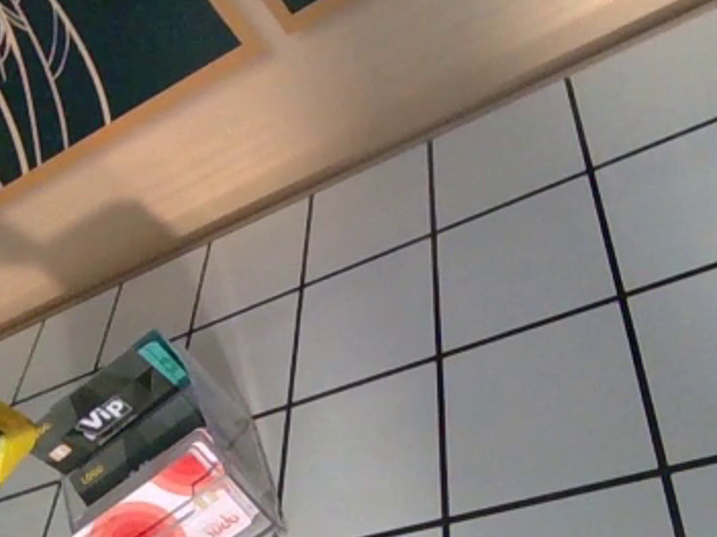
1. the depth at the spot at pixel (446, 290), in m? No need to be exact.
0.48
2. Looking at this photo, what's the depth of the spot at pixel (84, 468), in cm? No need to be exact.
45
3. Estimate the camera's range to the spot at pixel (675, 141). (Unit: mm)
459
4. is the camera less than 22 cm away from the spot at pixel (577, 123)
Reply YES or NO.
NO
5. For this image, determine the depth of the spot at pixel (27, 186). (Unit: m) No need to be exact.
0.68
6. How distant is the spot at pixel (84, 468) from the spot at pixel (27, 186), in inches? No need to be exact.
13
